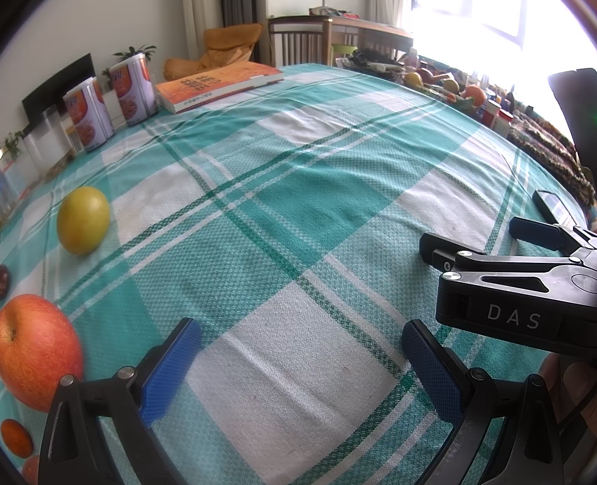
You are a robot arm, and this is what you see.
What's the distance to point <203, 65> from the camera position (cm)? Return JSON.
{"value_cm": 146.0}
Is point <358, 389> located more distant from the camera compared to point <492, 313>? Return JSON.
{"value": true}
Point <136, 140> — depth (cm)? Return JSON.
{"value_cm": 25.8}
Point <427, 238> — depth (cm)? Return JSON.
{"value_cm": 12.9}
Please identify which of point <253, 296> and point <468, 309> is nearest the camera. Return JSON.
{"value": "point <468, 309>"}
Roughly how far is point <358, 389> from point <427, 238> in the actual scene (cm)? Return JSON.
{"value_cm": 9.2}
